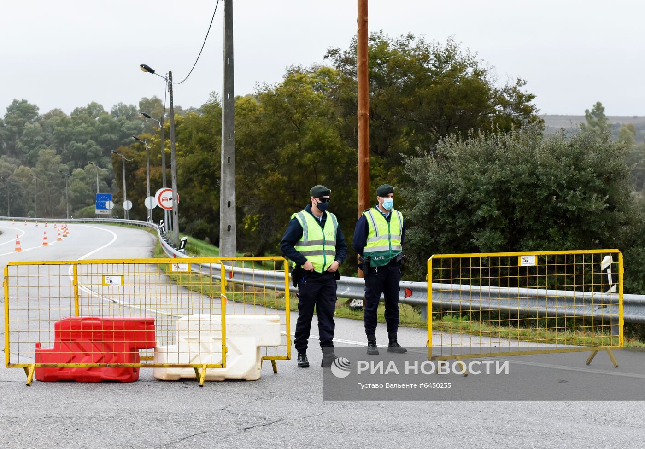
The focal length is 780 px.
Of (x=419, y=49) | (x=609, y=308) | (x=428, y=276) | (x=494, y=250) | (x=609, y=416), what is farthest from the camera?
(x=419, y=49)

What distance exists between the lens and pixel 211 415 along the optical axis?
6.25 m

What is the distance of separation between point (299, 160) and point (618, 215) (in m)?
24.2

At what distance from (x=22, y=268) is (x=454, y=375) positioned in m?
19.8

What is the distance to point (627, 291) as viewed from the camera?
22312mm

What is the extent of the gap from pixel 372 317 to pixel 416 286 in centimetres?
323

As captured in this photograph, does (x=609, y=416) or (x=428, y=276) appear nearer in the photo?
(x=609, y=416)

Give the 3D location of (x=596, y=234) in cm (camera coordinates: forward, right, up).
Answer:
(2225, 785, -29)

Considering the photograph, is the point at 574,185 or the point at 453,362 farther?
the point at 574,185

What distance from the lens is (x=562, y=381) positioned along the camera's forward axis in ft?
24.3

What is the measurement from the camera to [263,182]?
146 ft

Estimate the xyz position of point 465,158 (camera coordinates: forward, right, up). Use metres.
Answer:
(22.98, 4.23, 1.96)

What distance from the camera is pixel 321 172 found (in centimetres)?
4341

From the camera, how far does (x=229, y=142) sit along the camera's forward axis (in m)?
18.2

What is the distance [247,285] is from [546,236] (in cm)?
914

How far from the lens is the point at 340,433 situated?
5633 mm

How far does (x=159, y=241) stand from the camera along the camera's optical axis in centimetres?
4178

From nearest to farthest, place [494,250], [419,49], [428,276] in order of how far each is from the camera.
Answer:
[428,276] → [494,250] → [419,49]

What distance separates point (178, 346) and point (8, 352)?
1.72 metres

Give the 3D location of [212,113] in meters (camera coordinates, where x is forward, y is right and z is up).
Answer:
(61.62, -8.75, 8.84)

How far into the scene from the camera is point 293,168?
145 feet

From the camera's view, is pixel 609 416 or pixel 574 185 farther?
pixel 574 185

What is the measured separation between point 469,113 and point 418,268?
54.0 feet
